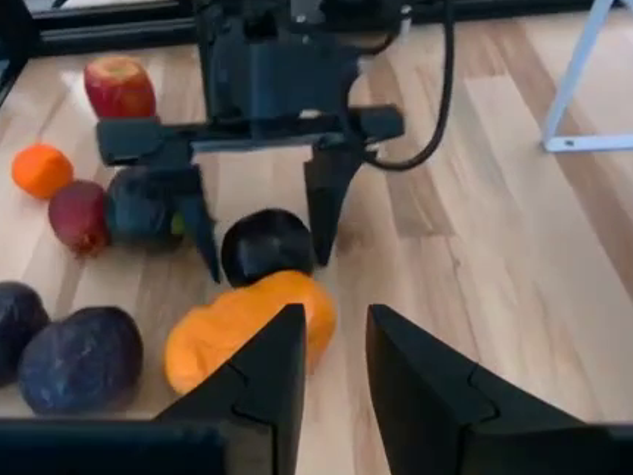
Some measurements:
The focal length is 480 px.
<question>In which direction, left or right, would the red fruit located at [77, 203] need to slide to be horizontally centred in this wrist-camera image?</question>
<answer>Right.</answer>
<question>is the red fruit located at [77, 203] less than 0.026 m across</question>
<answer>No.</answer>
